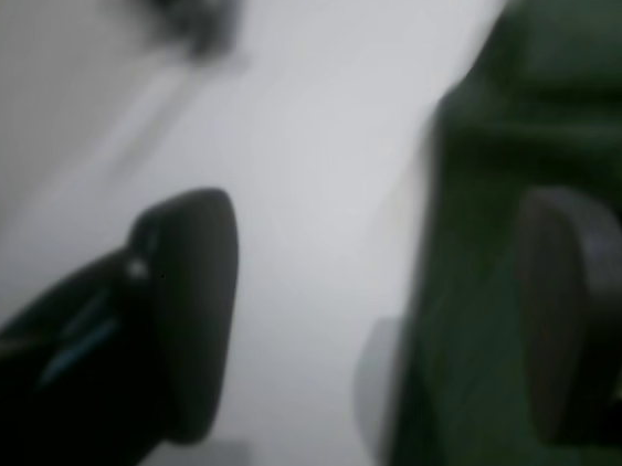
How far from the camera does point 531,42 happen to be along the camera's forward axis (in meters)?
0.197

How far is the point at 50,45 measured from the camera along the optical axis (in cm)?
26.6

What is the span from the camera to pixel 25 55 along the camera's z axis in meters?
0.269

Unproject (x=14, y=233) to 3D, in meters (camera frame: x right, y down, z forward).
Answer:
(-0.115, 0.001, 0.253)

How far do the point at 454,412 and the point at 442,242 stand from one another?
56 millimetres

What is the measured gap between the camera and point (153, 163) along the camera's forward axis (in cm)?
23.9

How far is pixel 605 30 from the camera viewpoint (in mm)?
194

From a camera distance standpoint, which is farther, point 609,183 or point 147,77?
point 147,77

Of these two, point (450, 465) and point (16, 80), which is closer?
point (450, 465)

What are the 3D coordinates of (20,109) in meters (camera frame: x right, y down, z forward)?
(-0.116, -0.050, 0.264)

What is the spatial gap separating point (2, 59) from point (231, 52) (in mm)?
103

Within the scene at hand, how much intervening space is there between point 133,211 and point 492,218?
134 mm

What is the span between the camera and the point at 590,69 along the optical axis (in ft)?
0.611

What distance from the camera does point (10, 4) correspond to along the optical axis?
0.906ft

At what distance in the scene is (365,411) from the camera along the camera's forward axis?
0.641 ft

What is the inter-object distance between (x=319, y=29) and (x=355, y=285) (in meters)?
0.097

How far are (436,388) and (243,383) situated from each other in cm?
6.7

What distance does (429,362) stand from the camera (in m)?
0.191

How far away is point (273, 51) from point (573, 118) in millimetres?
113

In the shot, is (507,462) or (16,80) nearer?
(507,462)

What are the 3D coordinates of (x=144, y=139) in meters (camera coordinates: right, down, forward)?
(-0.063, -0.035, 0.243)
